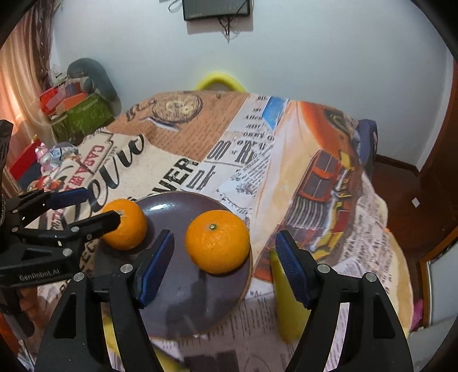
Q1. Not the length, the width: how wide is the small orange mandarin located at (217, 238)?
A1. 2.5 inches

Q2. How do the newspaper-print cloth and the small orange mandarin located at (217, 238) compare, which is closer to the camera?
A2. The small orange mandarin

